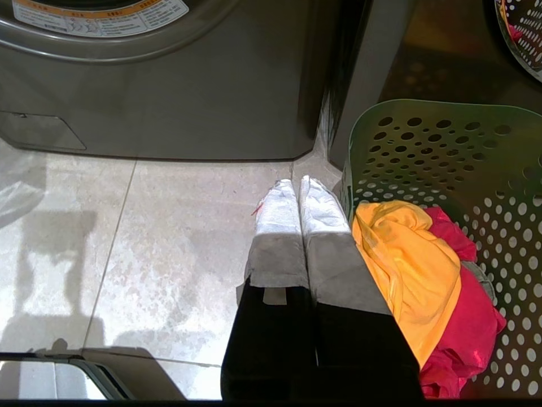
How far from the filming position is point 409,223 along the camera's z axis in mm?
555

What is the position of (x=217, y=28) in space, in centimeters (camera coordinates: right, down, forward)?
(-7.0, -22.8, 47.3)

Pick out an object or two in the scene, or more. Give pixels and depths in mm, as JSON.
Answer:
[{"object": "clothes", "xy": [411, 266], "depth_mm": 527}]

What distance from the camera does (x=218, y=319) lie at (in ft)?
2.143

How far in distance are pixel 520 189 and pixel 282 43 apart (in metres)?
0.395

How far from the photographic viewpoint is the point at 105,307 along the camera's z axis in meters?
0.659

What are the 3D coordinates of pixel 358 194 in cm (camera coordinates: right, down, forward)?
(15.7, -1.5, 65.8)

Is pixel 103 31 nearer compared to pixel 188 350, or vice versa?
pixel 103 31

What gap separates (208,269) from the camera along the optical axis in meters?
0.691

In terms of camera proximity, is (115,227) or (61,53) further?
(115,227)

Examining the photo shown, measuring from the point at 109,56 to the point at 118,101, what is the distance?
0.320 feet

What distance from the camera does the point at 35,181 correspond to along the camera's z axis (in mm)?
763

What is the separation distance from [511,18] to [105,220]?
724 mm

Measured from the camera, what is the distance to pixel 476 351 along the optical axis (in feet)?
1.702

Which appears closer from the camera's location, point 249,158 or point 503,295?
point 503,295

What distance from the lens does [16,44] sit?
50.7 centimetres

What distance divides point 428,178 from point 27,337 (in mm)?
756

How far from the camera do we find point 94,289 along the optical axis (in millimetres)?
671
